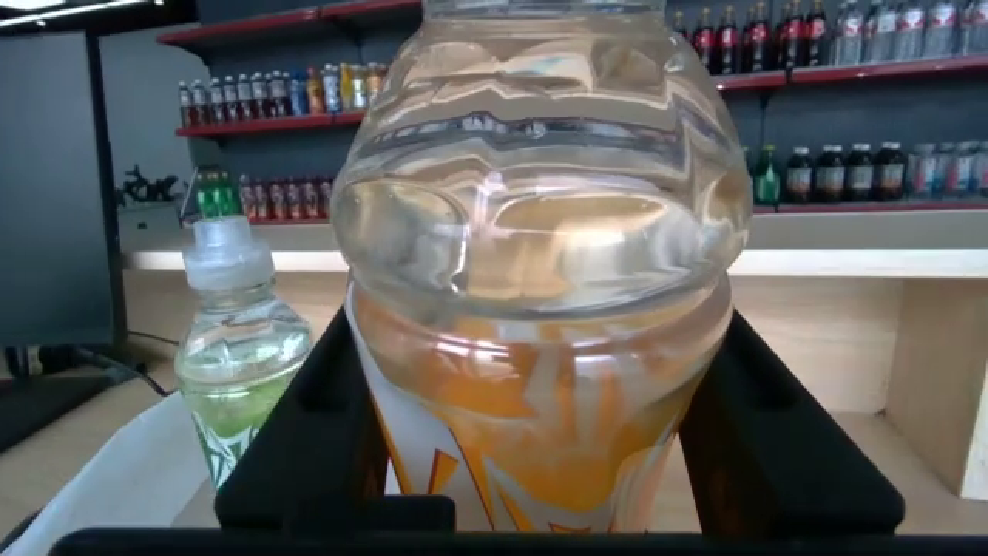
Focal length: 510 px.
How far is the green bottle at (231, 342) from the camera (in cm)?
24.2
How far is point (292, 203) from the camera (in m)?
1.99
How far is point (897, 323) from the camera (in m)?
0.44
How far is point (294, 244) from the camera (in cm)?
48.5
